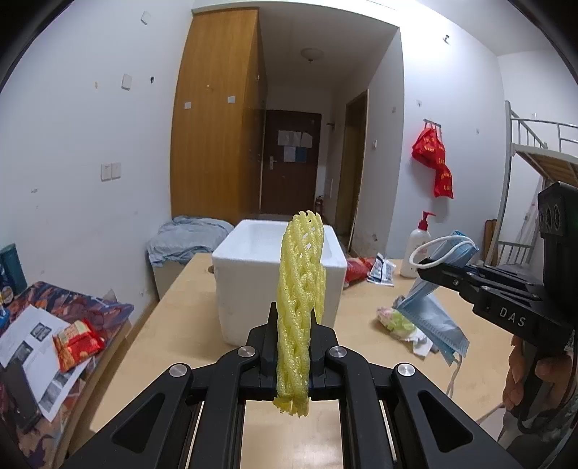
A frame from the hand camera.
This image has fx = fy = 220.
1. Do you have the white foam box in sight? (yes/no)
Yes
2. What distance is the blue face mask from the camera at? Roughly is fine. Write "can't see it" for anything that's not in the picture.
7 in
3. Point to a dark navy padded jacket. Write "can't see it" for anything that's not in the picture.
can't see it
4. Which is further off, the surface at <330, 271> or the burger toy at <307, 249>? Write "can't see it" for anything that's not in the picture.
can't see it
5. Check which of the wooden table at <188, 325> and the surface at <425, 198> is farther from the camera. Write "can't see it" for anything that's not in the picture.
The surface at <425, 198>
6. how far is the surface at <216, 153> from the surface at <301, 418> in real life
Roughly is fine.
68 in
